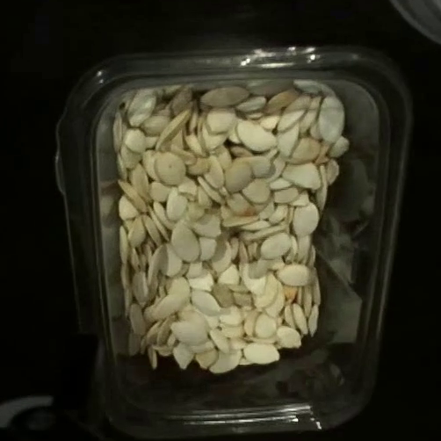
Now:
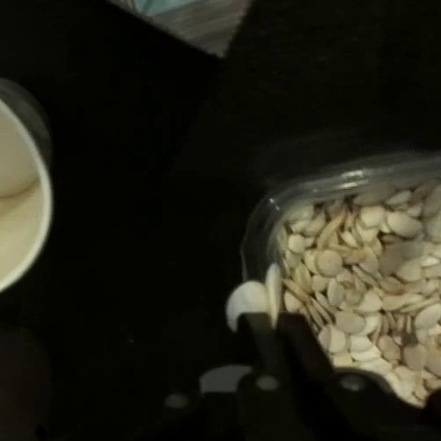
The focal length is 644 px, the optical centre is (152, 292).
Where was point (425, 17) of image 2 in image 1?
out of view
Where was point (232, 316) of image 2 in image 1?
moved
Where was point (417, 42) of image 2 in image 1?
out of view
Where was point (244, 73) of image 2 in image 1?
out of view
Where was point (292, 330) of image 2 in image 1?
on the gripper
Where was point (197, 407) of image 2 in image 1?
on the gripper
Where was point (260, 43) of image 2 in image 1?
out of view
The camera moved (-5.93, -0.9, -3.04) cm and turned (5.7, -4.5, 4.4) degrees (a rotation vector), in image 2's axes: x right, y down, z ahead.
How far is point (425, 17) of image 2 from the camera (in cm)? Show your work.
Same point in image 1: out of view, so can't triangulate
Depth ~ 31.2 cm
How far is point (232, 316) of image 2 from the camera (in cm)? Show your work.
Same point in image 1: it moved, so can't triangulate
Depth ~ 17.1 cm
